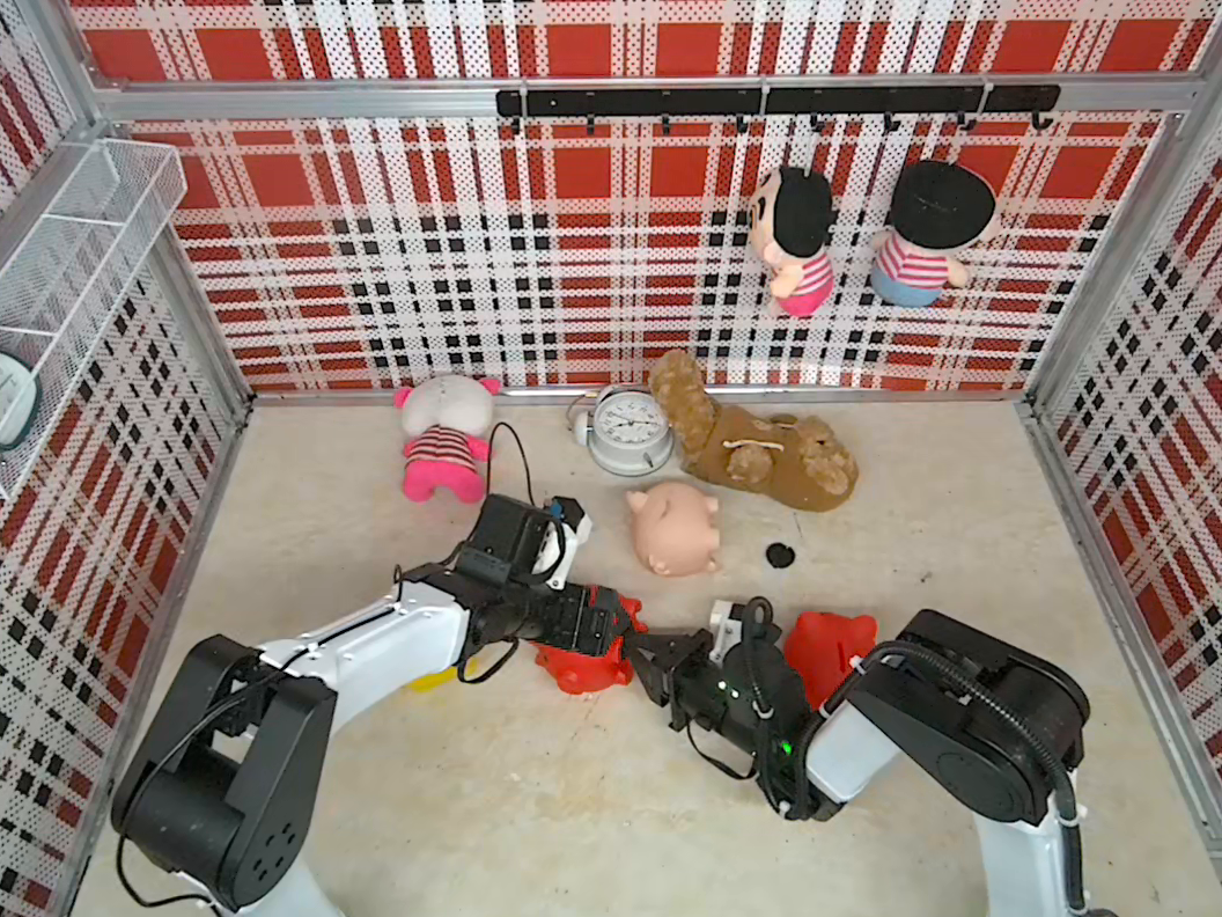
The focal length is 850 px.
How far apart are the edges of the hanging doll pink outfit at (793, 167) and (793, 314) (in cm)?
16.5
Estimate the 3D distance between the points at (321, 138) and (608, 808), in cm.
80.4
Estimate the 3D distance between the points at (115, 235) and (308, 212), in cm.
28.8
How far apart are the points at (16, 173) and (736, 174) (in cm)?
75.7
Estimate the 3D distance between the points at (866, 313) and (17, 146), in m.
1.017
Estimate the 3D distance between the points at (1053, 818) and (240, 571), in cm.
89.0
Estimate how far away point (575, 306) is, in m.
1.183
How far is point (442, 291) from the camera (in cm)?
115.6
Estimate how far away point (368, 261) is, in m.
1.107
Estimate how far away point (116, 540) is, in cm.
98.5
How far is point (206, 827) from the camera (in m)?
0.462
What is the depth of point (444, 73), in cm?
91.2
